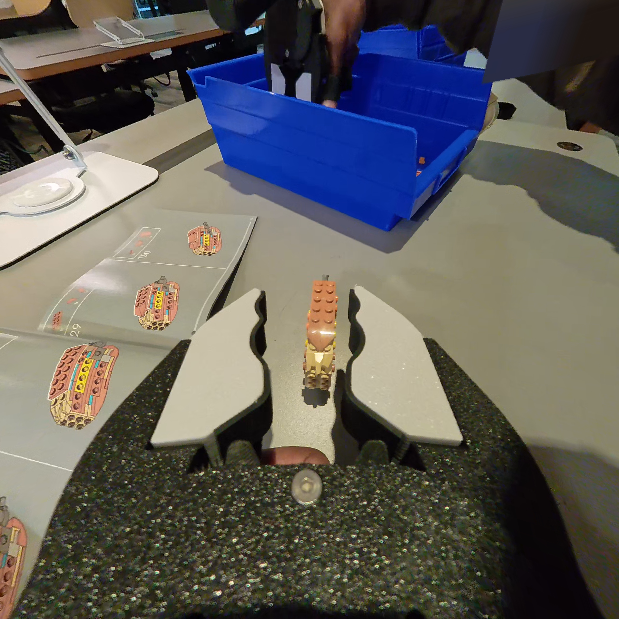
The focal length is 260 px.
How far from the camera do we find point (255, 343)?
0.10 metres

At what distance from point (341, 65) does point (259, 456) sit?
1.317ft

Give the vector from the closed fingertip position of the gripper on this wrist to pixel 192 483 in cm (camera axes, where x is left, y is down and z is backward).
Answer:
(2.2, 4.3, 9.4)

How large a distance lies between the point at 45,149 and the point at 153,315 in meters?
2.33

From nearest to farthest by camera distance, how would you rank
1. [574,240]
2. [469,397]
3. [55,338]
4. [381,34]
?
[469,397] < [55,338] < [574,240] < [381,34]

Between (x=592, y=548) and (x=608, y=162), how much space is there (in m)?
0.51

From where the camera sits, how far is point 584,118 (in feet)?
0.92

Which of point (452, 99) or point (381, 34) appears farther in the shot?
point (381, 34)

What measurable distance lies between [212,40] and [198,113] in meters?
1.93

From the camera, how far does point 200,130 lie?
45.4cm

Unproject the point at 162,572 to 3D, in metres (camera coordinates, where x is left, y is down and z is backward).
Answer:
(0.023, 0.040, -0.040)

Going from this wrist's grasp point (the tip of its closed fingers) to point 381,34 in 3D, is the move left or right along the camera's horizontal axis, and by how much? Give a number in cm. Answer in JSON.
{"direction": "right", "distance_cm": 14.0}

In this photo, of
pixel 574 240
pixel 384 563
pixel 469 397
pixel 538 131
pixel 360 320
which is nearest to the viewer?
pixel 384 563

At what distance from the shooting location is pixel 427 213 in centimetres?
30.6

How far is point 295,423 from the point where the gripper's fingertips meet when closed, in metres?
0.09

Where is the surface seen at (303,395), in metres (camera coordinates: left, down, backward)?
(0.004, 0.059, -0.178)

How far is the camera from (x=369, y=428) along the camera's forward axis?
0.07 meters

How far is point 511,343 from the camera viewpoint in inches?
7.94

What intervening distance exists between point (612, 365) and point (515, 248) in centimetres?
12.9

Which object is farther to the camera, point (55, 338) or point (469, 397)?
point (55, 338)

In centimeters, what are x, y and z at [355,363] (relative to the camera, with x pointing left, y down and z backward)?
(-1.5, 1.7, -8.3)

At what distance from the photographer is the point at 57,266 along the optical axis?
9.98 inches

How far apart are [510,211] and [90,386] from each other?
1.400 ft

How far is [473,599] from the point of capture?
3.8cm

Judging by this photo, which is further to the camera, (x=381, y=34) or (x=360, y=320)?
(x=381, y=34)

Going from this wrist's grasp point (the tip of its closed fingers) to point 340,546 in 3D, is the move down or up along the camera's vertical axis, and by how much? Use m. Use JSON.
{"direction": "down", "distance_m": 0.048}

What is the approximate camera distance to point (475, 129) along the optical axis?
1.066 feet
